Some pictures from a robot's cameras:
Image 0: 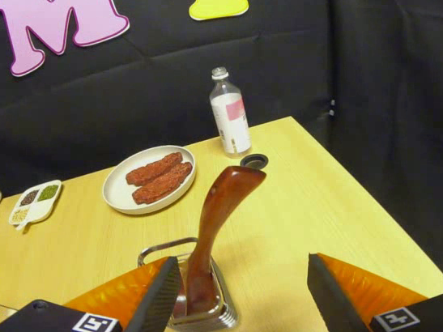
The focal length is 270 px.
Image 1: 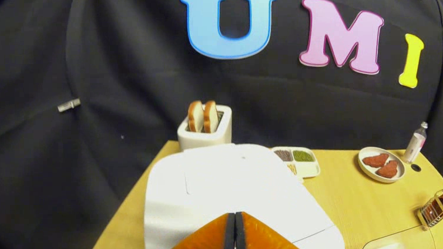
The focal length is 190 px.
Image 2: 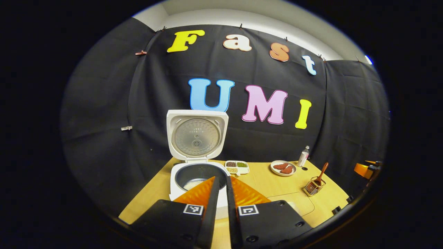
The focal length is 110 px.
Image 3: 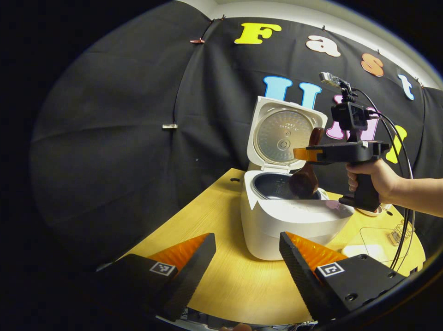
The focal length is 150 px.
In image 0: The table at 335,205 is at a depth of 34.4 cm.
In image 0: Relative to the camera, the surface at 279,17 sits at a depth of 63.8 cm.
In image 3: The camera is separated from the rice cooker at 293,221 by 21.1 cm.
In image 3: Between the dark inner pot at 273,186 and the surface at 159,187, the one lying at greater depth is the surface at 159,187.
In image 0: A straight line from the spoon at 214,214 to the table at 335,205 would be 23.9 cm long.
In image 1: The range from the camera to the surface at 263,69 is 61.0 cm.
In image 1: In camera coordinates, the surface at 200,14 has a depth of 53.8 cm.
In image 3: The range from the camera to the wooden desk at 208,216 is 44.9 cm.
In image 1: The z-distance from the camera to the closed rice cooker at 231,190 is 26.3 cm.
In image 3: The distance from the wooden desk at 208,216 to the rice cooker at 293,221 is 29.9 cm.
